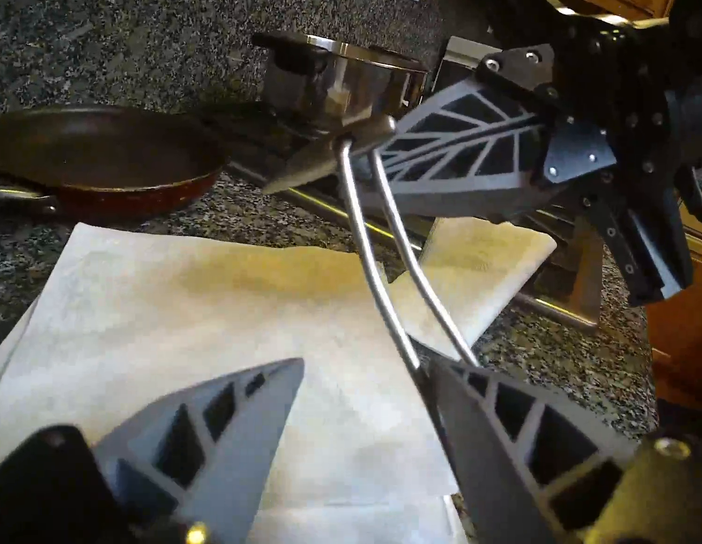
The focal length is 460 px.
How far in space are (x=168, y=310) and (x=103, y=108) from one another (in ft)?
1.125

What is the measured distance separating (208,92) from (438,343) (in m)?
0.532

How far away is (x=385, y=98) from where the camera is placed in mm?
501

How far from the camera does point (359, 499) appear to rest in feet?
0.482

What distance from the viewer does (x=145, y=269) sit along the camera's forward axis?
8.72 inches

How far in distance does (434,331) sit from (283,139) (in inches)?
14.10

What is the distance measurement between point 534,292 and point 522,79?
0.267 m

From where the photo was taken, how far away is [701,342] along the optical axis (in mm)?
1695

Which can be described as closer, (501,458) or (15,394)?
(501,458)

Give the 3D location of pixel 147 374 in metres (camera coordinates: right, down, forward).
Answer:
(-0.075, 0.039, 0.165)

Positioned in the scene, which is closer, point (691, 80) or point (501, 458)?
point (501, 458)

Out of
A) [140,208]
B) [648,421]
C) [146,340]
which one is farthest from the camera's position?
[140,208]

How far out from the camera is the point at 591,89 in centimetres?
15.0

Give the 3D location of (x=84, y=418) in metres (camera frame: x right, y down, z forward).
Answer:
(-0.086, 0.048, 0.142)

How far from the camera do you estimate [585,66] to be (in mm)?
150

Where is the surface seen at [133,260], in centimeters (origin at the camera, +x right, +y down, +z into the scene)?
(-11.0, -0.5, 22.5)

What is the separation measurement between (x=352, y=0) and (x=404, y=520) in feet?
3.006

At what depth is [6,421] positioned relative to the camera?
0.132m

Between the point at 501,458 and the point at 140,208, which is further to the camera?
the point at 140,208

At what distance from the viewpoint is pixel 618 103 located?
148mm

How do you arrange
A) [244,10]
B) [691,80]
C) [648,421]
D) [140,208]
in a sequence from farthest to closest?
[244,10]
[140,208]
[648,421]
[691,80]

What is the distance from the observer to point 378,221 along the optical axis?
1.405ft

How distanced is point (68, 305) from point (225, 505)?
0.146m
